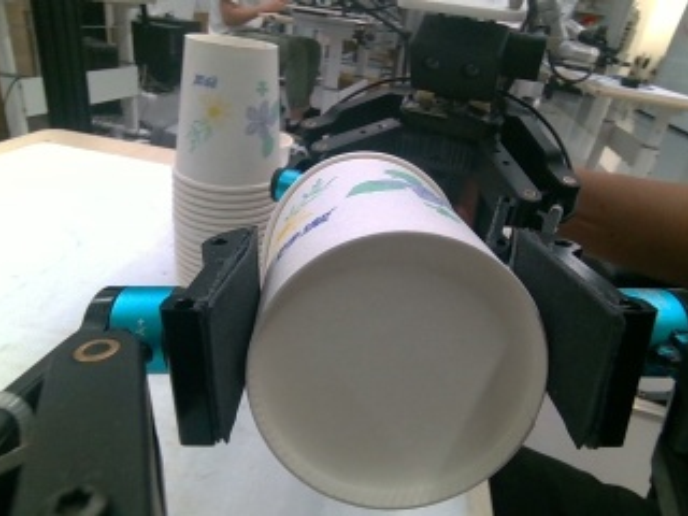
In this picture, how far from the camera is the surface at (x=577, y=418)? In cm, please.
7.4 centimeters
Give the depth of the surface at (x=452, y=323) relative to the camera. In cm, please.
7.8 centimeters
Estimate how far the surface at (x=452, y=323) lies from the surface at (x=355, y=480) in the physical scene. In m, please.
0.034 meters
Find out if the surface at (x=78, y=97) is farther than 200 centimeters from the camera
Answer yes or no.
no
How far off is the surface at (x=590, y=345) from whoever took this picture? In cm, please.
7.3 centimeters
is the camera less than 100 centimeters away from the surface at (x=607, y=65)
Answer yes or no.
no
